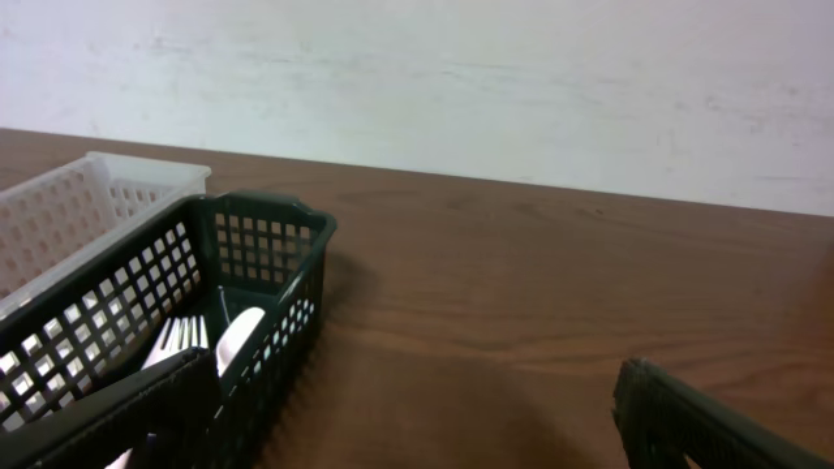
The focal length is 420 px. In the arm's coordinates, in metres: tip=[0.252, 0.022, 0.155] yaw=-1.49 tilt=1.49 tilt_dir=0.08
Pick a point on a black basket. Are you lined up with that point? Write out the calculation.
Black basket: at (261, 261)
Going straight down, the gripper lands: below the image
Gap right in the image ≈ -0.125 m
Gap up in the image ≈ 0.226 m
Image right, in the arm's axes = (cos(yaw), sin(yaw)) = (cos(-1.49), sin(-1.49)) = (0.081, -0.997)
Image up, in the arm's axes = (-sin(yaw), cos(yaw)) = (0.997, 0.081)
Move = gap right × image right + gap up × image up = -0.125 × (0.081, -0.997) + 0.226 × (0.997, 0.081) = (0.215, 0.143) m
New position = tip + move = (0.252, 0.022) + (0.215, 0.143) = (0.467, 0.165) m
Length of the move = √(0.215² + 0.143²) = 0.258 m
Lined up (within 0.02 m)? 0.258 ≥ 0.02, so no
